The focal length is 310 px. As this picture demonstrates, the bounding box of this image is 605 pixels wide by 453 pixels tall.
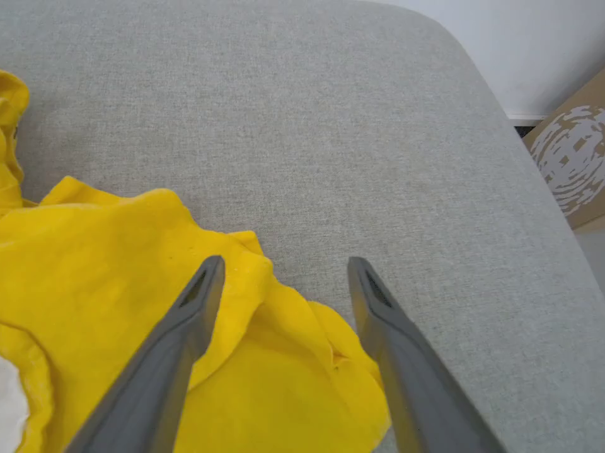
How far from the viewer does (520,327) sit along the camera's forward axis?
18.6cm

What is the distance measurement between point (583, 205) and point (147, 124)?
0.75 metres

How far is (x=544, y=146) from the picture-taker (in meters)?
0.66

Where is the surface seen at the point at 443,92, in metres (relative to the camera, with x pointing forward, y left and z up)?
(0.268, -0.118, 0.114)

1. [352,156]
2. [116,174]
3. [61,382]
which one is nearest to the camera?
[61,382]

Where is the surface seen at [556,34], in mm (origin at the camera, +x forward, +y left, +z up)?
(511, -418, 316)

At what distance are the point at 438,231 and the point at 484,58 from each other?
0.50m

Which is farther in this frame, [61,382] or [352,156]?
[352,156]

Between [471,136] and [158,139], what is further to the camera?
[471,136]

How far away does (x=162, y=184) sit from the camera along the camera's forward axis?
0.17m

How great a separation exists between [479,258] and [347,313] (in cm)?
9.7

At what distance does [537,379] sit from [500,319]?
0.04 metres

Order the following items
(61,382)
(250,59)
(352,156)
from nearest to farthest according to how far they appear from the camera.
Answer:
(61,382) < (352,156) < (250,59)

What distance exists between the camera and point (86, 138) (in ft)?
0.55

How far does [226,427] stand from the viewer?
4.90 inches

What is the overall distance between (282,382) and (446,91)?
0.26 meters

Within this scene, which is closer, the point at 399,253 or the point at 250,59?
the point at 399,253

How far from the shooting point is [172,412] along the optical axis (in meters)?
0.07

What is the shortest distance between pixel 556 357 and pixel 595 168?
0.57m

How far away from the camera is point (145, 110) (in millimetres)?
186

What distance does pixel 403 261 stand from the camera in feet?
0.60

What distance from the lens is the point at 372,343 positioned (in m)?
0.08

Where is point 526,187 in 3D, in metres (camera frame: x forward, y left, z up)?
(0.242, -0.169, 0.029)
